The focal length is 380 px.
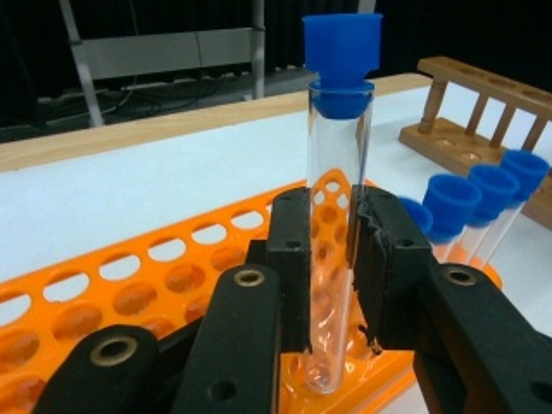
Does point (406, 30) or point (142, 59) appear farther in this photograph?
point (142, 59)

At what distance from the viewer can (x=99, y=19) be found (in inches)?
67.28

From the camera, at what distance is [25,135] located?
1.64 meters

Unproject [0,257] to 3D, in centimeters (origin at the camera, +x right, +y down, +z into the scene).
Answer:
(-17.4, 3.2, 24.5)

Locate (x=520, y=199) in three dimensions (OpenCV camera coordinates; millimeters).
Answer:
(93, -3, 137)

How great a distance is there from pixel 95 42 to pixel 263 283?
167.2 cm

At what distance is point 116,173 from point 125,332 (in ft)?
0.95

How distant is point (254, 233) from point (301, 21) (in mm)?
2380

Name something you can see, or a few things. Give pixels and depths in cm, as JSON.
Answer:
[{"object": "orange rack", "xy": [145, 285], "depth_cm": 17.0}]

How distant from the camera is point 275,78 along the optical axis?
91.38 inches

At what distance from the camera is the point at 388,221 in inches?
3.14

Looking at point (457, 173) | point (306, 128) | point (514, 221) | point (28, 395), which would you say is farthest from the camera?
point (306, 128)

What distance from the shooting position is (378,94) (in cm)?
55.6

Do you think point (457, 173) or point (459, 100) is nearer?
point (457, 173)

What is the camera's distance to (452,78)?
32.1cm

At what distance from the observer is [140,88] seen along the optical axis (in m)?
2.07

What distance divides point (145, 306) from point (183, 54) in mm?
1672

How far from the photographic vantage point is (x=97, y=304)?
0.526 feet
